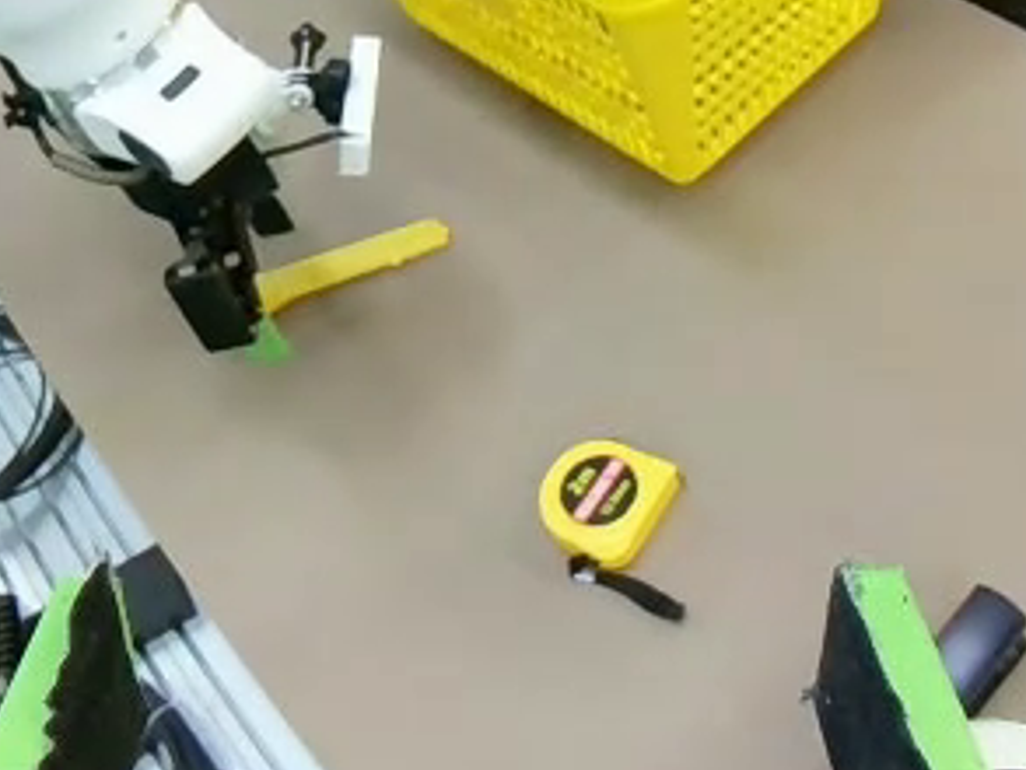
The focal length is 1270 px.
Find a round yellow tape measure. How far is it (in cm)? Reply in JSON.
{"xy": [607, 495], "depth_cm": 60.5}
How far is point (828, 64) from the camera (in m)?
0.77
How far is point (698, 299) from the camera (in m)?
0.69
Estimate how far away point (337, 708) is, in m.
0.59
